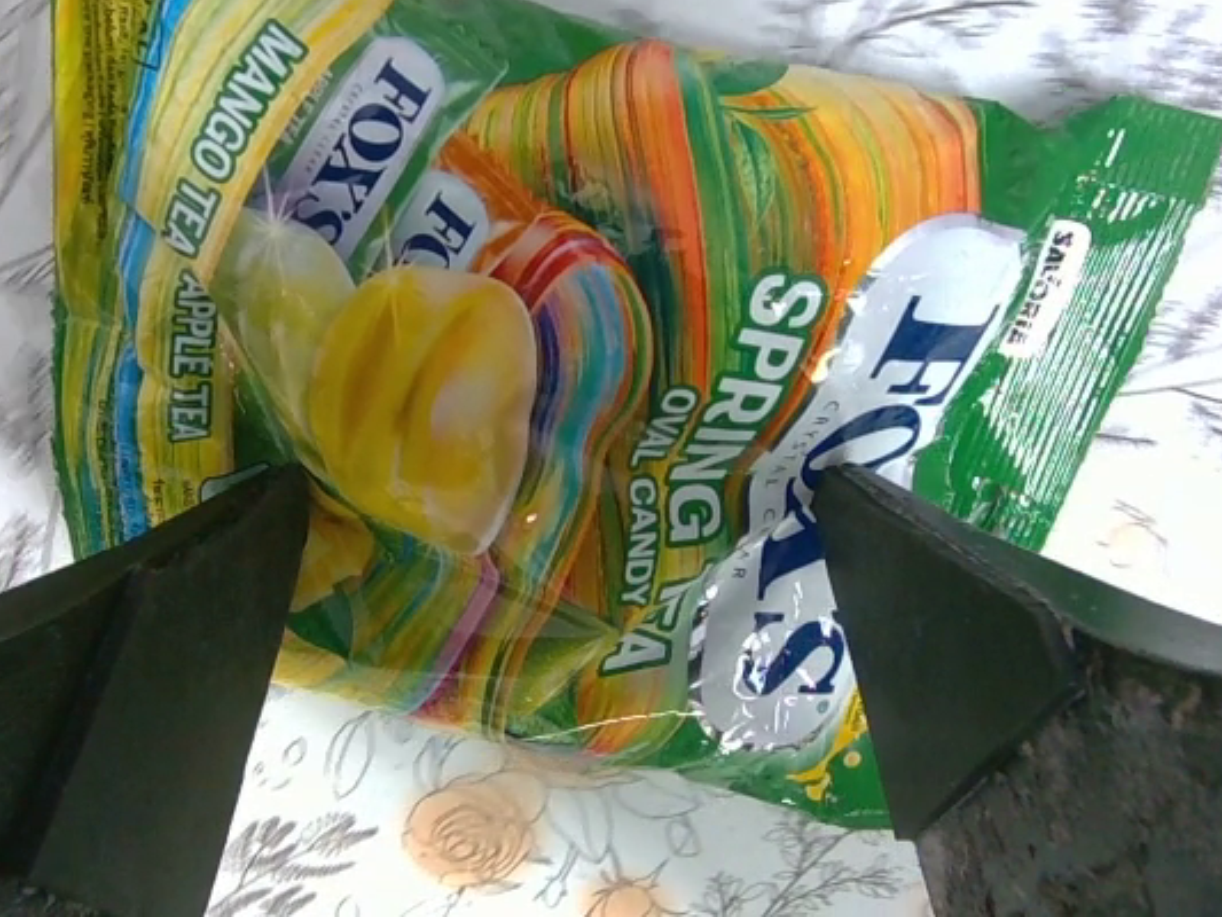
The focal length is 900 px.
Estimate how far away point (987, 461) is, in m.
0.147
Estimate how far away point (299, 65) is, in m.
0.120
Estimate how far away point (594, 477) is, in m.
0.130
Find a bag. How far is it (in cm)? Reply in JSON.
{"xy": [562, 285], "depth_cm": 12.2}
